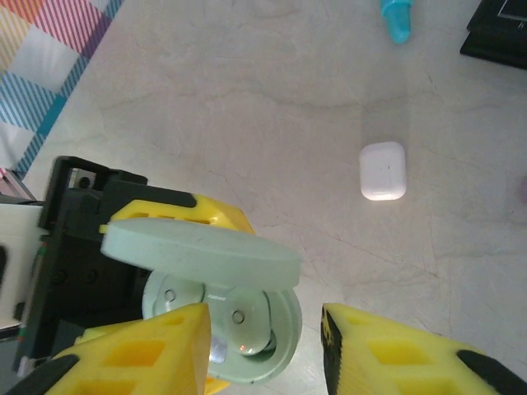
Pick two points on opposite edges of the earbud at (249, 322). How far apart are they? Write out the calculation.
Real size ≈ 1.5 cm
Endpoints: (224, 322), (270, 322)
Apparent size = 270 - 224 = 46 px
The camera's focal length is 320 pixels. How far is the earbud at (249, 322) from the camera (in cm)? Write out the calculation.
Depth = focal length × real size / apparent size = 320 × 1.5 / 46 = 10.4 cm
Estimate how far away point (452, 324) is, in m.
0.297
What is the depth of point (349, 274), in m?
0.340
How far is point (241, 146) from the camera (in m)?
0.417
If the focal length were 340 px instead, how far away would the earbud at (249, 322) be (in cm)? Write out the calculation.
Depth = focal length × real size / apparent size = 340 × 1.5 / 46 = 11.1 cm
